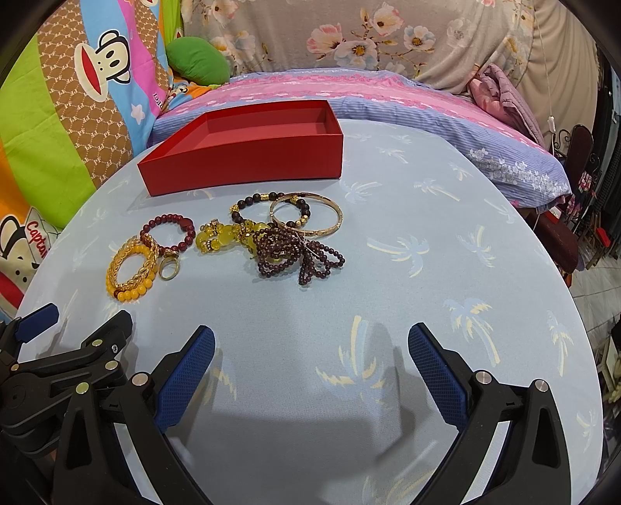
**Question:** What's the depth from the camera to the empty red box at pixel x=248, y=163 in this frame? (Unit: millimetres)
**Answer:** 229 millimetres

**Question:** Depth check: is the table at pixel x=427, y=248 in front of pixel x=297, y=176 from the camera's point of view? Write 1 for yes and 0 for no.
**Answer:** 1

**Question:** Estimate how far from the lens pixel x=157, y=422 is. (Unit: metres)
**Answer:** 0.052 metres

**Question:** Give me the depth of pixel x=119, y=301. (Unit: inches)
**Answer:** 5.9 inches

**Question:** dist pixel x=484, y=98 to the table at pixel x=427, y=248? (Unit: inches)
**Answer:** 46.0 inches

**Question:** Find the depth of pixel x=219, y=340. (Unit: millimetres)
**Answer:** 133 millimetres

